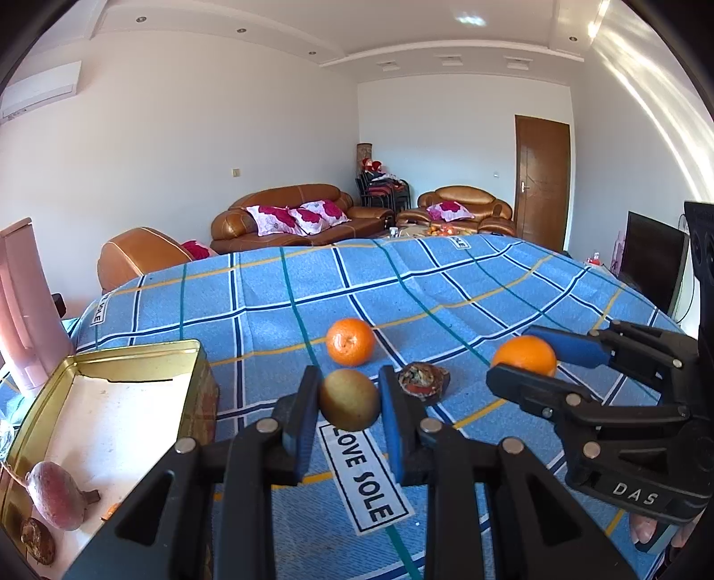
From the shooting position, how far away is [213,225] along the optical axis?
235.3 centimetres

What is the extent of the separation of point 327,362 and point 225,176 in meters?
2.803

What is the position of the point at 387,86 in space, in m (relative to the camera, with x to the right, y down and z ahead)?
(0.627, -3.612, 3.408)

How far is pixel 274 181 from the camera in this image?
2902 millimetres

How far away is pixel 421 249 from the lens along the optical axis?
17.11 inches

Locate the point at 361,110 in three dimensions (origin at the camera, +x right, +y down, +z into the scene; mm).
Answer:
(207, -3325, 3816)

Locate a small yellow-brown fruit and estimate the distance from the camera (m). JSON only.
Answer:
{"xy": [349, 400], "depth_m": 0.100}

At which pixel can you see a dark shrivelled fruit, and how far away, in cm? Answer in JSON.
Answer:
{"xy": [423, 382], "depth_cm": 20.1}

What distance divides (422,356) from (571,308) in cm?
26.2

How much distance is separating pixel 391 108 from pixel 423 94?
0.605m

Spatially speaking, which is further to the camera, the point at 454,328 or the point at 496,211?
the point at 496,211

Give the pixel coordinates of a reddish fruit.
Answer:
(56, 493)

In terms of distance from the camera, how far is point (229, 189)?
244.6cm

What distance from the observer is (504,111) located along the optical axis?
2.775 metres

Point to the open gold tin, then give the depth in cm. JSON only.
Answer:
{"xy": [196, 370], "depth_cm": 18.0}

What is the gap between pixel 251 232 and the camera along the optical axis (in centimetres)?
230.6

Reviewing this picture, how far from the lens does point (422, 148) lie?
3635 mm

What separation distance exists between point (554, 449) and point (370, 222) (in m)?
3.114

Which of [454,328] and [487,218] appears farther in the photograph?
[487,218]

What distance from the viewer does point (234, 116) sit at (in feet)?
7.196

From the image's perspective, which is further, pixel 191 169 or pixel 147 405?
pixel 191 169
